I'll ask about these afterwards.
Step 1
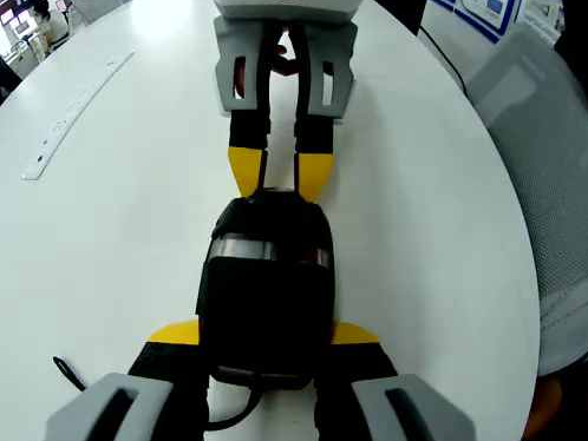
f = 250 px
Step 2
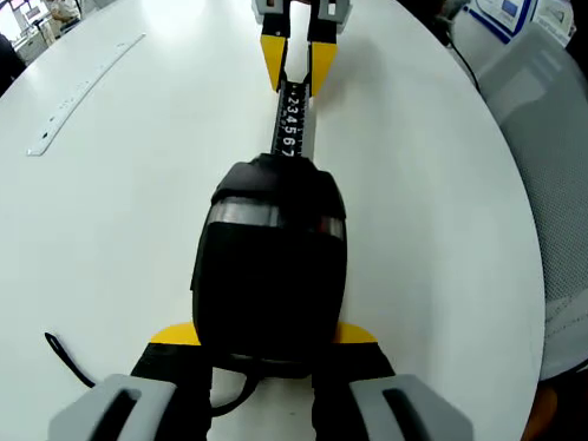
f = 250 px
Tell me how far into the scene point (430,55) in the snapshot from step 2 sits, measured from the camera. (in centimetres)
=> 30.6 centimeters
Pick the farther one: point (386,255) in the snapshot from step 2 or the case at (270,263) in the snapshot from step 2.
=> point (386,255) in the snapshot from step 2
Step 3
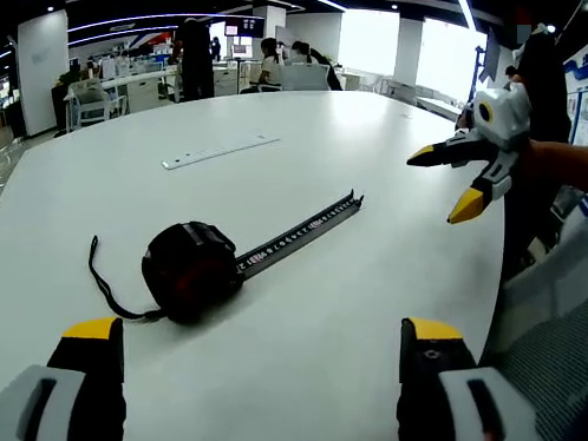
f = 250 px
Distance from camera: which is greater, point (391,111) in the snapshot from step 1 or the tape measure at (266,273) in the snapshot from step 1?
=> point (391,111) in the snapshot from step 1
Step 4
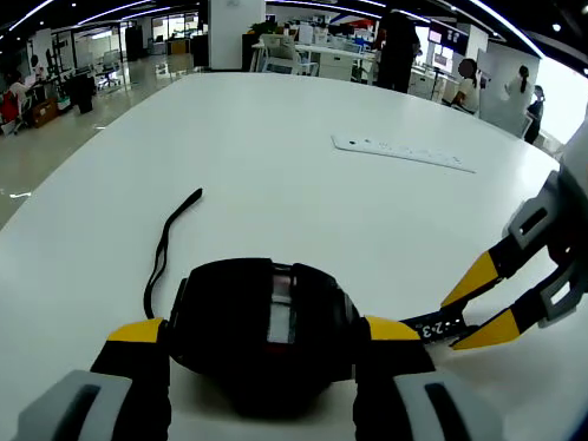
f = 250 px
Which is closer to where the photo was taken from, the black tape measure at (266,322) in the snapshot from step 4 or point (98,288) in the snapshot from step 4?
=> the black tape measure at (266,322) in the snapshot from step 4
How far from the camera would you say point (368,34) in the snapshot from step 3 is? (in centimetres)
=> 493.7 centimeters
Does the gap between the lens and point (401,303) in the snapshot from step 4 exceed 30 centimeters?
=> no
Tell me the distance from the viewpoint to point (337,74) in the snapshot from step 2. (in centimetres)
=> 24.0 centimeters
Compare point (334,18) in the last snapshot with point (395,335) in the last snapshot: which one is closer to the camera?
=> point (395,335) in the last snapshot
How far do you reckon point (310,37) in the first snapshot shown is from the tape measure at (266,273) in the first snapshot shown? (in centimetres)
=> 13.3 centimeters
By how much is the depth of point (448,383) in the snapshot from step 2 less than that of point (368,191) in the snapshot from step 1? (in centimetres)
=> 7.4 centimeters
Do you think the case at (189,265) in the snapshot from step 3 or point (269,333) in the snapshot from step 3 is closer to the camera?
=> the case at (189,265) in the snapshot from step 3
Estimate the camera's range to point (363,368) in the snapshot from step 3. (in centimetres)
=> 19.4 centimeters
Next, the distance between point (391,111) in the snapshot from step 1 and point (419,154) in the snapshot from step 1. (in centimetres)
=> 6.5 centimeters
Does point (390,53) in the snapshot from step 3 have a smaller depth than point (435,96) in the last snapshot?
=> no
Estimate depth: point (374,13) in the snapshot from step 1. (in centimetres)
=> 47.0 centimeters
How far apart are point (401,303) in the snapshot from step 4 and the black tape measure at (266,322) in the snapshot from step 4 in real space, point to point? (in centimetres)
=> 14.1 centimeters
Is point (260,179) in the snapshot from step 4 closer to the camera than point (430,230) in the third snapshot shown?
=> yes
